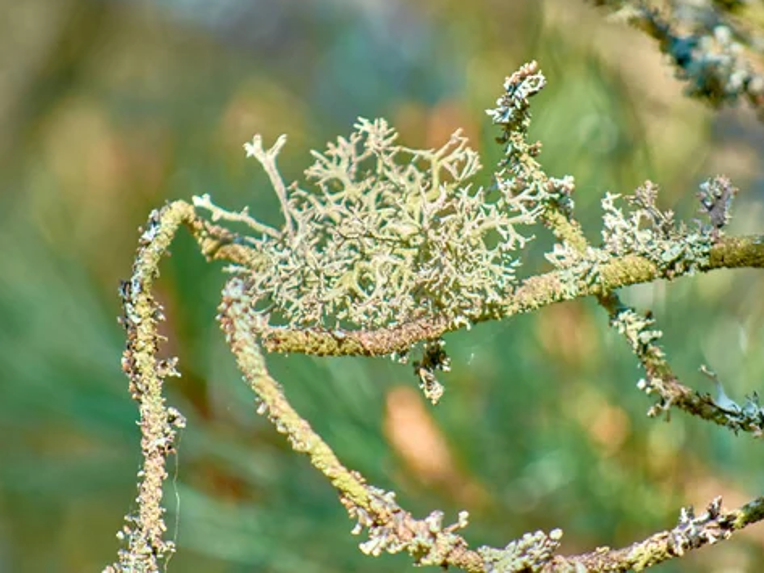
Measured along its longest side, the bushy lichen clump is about 0.054 m.
